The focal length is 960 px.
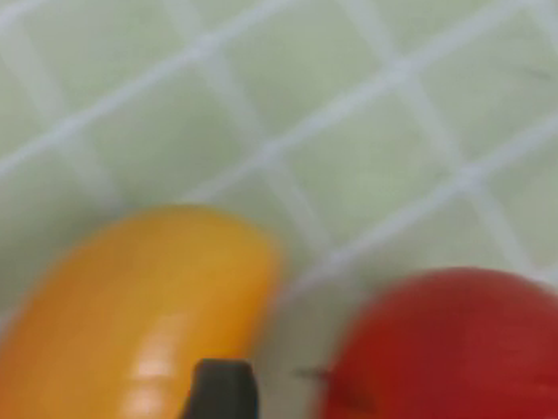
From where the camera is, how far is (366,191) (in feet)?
0.986

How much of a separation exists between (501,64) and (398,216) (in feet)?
0.190

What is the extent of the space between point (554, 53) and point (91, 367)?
175 mm

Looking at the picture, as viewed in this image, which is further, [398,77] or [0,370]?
[398,77]

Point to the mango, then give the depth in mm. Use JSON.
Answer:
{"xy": [80, 394], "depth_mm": 234}

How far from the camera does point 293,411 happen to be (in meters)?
0.289

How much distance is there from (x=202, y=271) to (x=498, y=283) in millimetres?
74

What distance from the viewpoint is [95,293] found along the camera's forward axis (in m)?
0.243

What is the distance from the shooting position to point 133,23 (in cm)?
30.0

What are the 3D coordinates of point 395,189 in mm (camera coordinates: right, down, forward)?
(36, -6, 302)

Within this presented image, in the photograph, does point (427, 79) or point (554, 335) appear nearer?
point (554, 335)

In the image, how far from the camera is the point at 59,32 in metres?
0.297

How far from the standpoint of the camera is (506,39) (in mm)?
312

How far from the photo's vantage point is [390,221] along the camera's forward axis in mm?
300

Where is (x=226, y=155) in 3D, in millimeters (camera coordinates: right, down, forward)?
(-16, -17, 298)

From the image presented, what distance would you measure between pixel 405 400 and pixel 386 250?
7.8 cm

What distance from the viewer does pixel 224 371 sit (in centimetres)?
10.8
